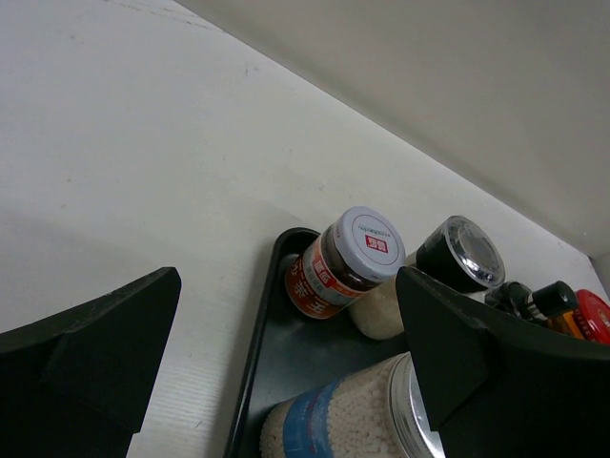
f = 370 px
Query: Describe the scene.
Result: Several jars and bottles sit together on the right, some of them in a dark tray on a pale surface. A plain light wall rises behind them. Two black gripper fingers reach in from the left and right sides.
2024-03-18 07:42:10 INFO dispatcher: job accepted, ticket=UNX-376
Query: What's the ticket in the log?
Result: The ticket is UNX-376.
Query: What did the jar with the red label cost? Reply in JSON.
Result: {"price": null, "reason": "can't tell from the photo"}
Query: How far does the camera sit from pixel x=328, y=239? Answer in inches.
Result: about 11.2 inches
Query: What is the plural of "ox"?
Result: The plural of "ox" is "oxen".
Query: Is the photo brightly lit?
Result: No, the lighting is rather dim.
